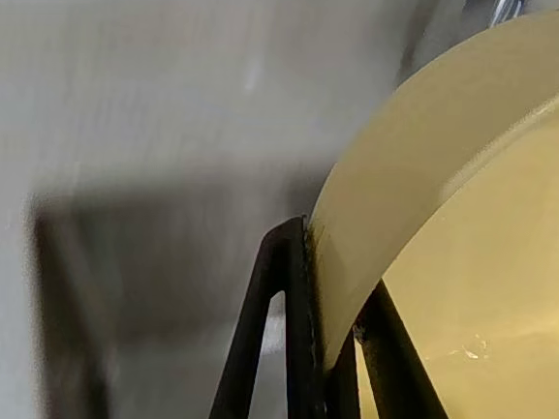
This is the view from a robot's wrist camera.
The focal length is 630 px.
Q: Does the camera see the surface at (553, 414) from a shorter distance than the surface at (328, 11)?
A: Yes.
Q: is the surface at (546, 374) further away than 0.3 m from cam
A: No.
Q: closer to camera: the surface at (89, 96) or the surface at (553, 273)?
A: The closer one is the surface at (553, 273).
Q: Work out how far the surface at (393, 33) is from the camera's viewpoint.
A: The camera is 0.450 m from the surface at (393, 33).
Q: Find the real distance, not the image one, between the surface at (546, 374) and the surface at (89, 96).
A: 0.316 m
